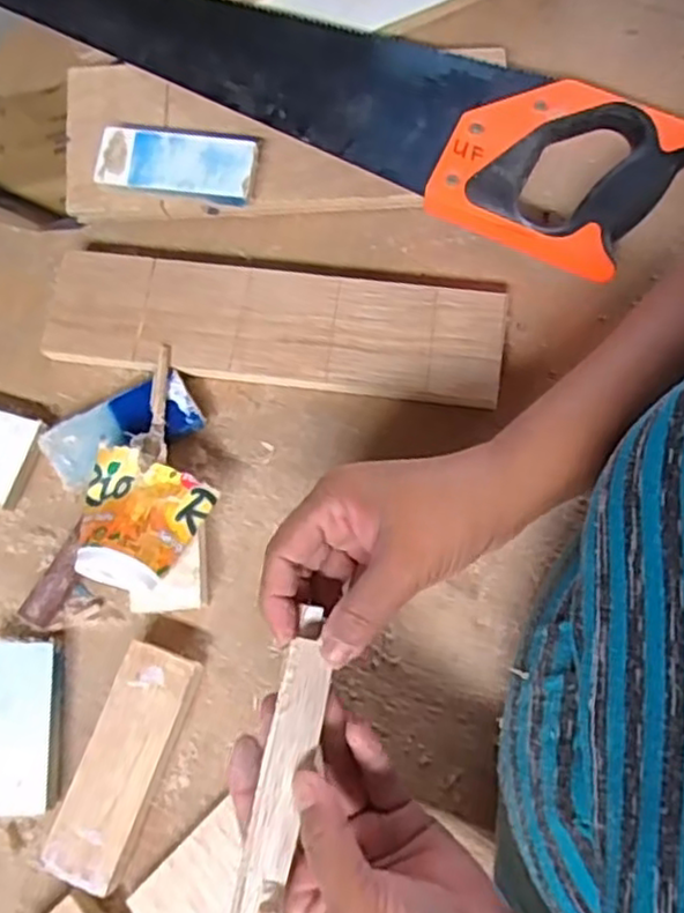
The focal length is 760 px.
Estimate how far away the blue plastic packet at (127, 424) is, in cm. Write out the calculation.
Edge pixels: (51, 466), (191, 395)
True size ≈ 9.3 cm
Size in pixels = √((191 - 51)² + (466 - 395)²) = 157 px
Distance from the camera = focal length · true size / size in pixels = 760 · 9.3 / 157 = 45.0 cm
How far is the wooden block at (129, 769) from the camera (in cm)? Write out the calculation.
Edge pixels: (168, 650), (69, 887)
True size ≈ 13.7 cm
Size in pixels = √((168 - 69)² + (887 - 650)²) = 257 px
Distance from the camera = focal length · true size / size in pixels = 760 · 13.7 / 257 = 40.5 cm
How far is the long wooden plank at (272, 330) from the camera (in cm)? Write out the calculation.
Edge pixels: (49, 301), (503, 351)
True size ≈ 28.3 cm
Size in pixels = √((503 - 49)² + (351 - 301)²) = 457 px
Distance from the camera = focal length · true size / size in pixels = 760 · 28.3 / 457 = 47.1 cm
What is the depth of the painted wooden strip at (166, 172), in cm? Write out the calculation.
Edge pixels: (96, 159), (253, 175)
True size ≈ 9.7 cm
Size in pixels = √((253 - 96)² + (175 - 159)²) = 158 px
Distance from the camera = focal length · true size / size in pixels = 760 · 9.7 / 158 = 46.7 cm
